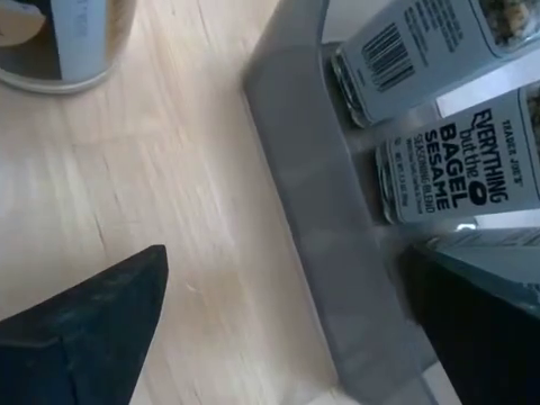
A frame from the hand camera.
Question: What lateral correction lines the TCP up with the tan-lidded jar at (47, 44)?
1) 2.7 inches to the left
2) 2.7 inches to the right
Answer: 1)

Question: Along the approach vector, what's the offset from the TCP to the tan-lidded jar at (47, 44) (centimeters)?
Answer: 1.5 centimeters

